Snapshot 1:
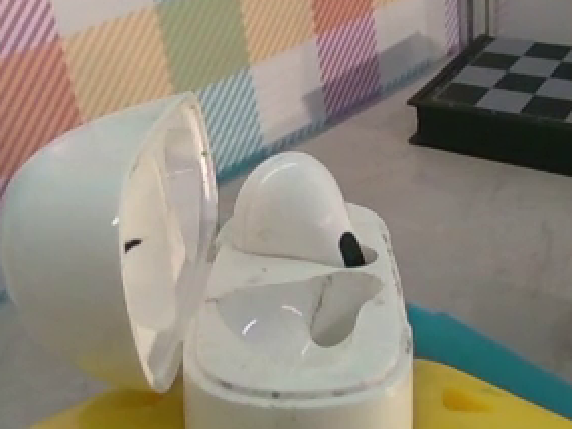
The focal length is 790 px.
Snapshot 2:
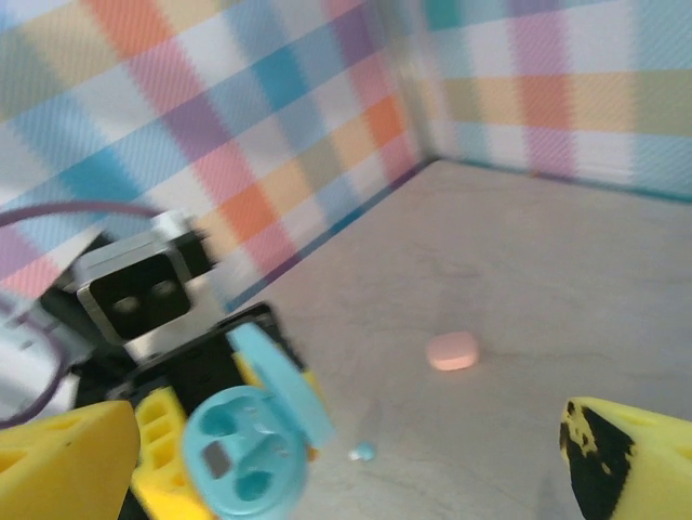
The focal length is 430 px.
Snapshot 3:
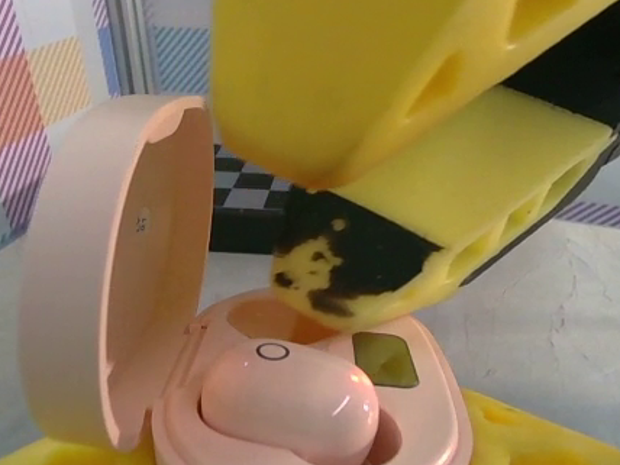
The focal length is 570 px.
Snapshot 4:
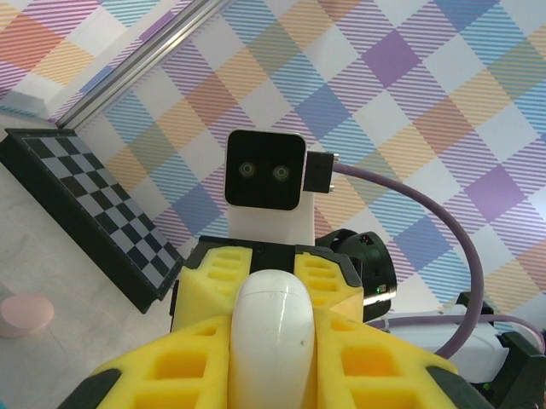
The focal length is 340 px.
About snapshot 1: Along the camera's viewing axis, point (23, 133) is 23.5 in out.
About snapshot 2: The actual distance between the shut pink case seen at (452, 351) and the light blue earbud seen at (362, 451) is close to 5.9 in.
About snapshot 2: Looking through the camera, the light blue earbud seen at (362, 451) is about 17.9 in away.
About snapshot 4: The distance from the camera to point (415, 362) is 2.5 in.
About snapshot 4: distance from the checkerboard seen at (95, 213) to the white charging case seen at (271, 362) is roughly 22.4 in
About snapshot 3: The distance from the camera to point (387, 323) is 3.6 in.
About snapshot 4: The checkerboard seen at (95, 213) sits 21.9 in from the camera.
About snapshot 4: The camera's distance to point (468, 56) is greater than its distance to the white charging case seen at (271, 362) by 23.9 in.
